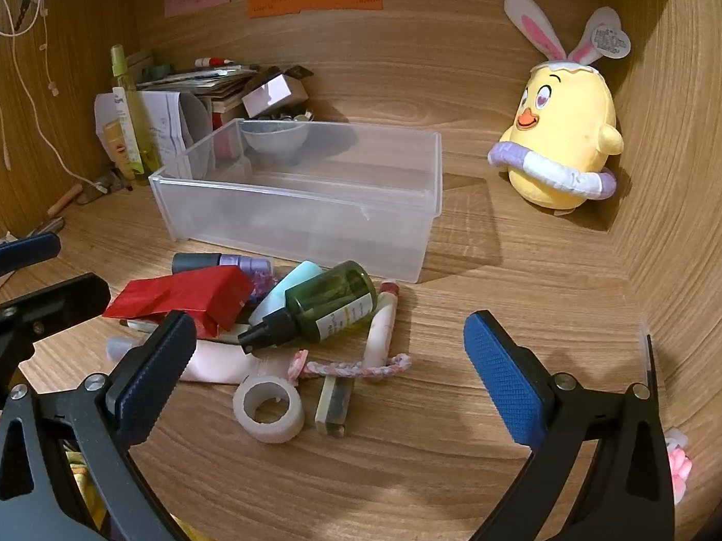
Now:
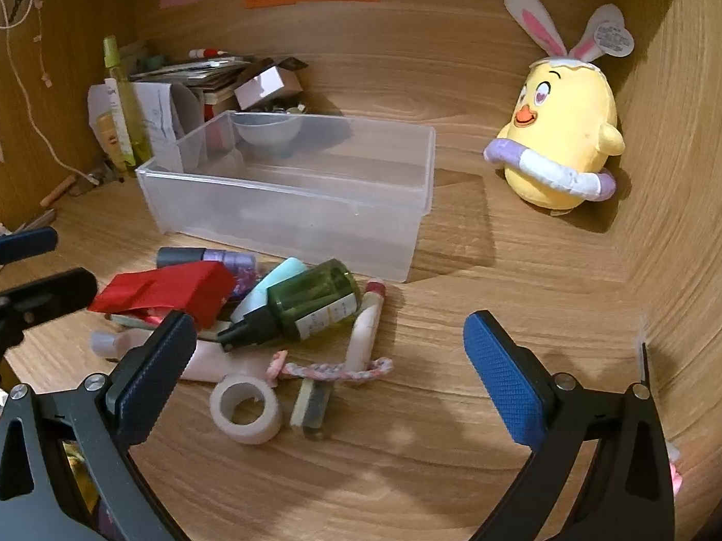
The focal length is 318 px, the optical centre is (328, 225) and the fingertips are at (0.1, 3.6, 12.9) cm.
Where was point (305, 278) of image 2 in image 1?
[322, 280]
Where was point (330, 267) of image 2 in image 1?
[345, 269]
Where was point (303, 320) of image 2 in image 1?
[323, 320]
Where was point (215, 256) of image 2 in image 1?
[231, 261]
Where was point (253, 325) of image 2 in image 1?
[273, 327]
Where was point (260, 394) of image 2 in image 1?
[283, 393]
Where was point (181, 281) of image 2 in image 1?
[197, 285]
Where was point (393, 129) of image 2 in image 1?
[399, 135]
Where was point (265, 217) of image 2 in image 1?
[277, 222]
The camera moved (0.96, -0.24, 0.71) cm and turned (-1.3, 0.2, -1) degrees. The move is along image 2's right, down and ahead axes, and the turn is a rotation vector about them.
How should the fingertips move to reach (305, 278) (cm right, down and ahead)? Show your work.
Match in image 1: (322, 280)
Lens distortion: small
Corrected for the turn = (322, 280) rotated by (1.3, -0.2, 1) degrees = (320, 272)
Disparity in x = 320 − 305 = 15 px
Pixels from centre = 320 − 328 = -8 px
Depth = (focal length × move right − pixels from centre × move ahead) / disparity = (318 × 0.96 − (-8) × 0.71) / 15 = (305.28 − (-5.68)) / 15 = 310.96 / 15 = 20.7 cm
Right of the camera = (x − centre x) × depth / focal length = (305 − 328) × 20.7 / 318 = -1.5 cm
Down from the camera = (y − centre y) × depth / focal length = (278 − 225) × 20.7 / 318 = 3.4 cm
From the fingertips = (right, down, depth) − fingertips = (-1.5, 3.4, 20.7) − (0.1, 3.6, 12.9) = (-1.6, -0.2, 7.8) cm
Would closing now pinch that exact spot? no
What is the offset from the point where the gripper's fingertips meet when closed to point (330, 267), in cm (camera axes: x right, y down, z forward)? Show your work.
Match in image 1: (345, 269)
Lens distortion: too large to triangulate
Estimated depth ≈ 20.8 cm
Right of the camera = (x − centre x) × depth / focal length = (330 − 328) × 20.8 / 318 = 0.1 cm
Down from the camera = (y − centre y) × depth / focal length = (267 − 225) × 20.8 / 318 = 2.7 cm
From the fingertips = (right, down, depth) − fingertips = (0.1, 2.7, 20.8) − (0.1, 3.6, 12.9) = (0.0, -0.9, 7.9) cm
Would closing now pinch that exact spot? no
